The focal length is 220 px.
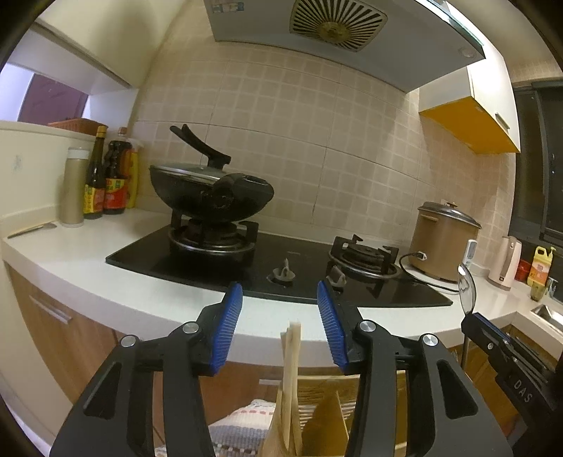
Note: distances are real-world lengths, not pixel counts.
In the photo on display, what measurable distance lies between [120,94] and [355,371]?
1102 mm

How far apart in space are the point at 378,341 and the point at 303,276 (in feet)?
1.150

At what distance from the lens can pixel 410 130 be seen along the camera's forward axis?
30.77 inches

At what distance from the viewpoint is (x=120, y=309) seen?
20.2 cm

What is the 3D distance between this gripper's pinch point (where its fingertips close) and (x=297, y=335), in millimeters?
35

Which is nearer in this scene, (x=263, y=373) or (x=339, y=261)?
(x=263, y=373)

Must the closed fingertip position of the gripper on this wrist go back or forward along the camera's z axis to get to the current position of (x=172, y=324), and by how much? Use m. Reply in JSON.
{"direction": "forward", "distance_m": 0.080}

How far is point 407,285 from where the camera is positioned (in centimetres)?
46.2

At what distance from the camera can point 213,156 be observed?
0.469 m

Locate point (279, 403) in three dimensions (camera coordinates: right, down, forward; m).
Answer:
(-0.002, 0.117, 0.115)

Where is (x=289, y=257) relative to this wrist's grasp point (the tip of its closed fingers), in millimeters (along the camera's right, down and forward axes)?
(18, 24, 388)

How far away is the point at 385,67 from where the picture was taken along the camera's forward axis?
2.038 ft

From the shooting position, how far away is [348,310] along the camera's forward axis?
88mm

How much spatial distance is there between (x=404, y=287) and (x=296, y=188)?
0.513 metres

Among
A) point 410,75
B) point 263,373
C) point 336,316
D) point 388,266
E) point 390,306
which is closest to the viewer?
point 336,316

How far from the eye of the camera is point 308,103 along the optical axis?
72.3cm

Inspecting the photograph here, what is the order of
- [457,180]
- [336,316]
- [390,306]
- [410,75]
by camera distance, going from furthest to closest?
[457,180] > [410,75] > [390,306] > [336,316]

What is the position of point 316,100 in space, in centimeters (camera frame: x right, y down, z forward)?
(13.4, -51.5, 72.2)

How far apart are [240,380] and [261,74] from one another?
93.1cm

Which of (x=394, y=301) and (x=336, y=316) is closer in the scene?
(x=336, y=316)

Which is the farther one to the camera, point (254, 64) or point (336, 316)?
point (254, 64)

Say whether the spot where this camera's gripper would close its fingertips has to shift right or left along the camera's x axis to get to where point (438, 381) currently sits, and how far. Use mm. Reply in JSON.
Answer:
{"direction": "right", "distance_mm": 51}

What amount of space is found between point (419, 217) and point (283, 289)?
63.0cm

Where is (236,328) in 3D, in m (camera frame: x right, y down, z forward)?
(-0.052, 0.110, 0.228)

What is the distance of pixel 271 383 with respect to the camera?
255mm

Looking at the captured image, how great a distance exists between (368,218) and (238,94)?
0.722 m

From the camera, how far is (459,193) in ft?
2.873
